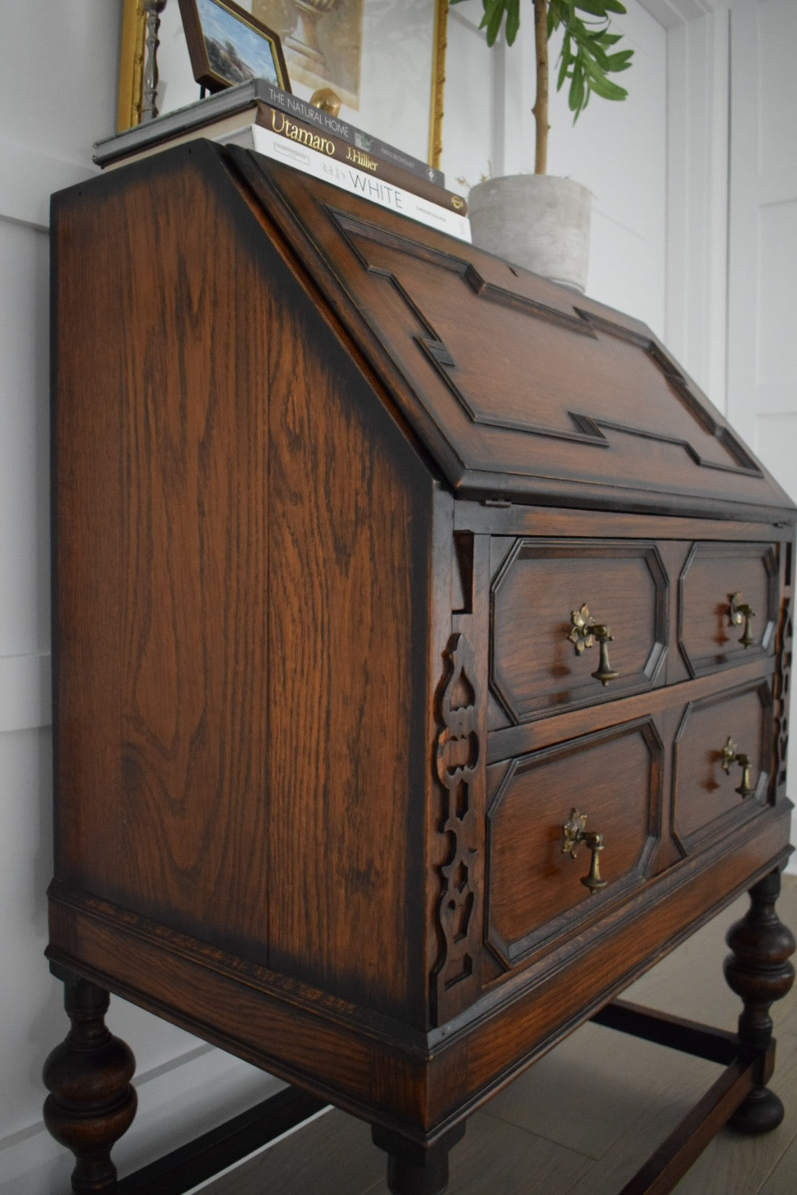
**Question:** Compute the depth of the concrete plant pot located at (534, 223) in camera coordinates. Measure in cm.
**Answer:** 155

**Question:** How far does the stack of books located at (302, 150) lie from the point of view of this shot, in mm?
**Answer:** 1175

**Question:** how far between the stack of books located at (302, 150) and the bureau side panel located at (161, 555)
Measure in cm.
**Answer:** 34

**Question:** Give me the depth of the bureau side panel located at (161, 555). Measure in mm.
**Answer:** 1164

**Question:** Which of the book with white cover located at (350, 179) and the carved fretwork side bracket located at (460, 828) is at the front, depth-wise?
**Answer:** carved fretwork side bracket

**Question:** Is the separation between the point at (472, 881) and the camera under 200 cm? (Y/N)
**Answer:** Y

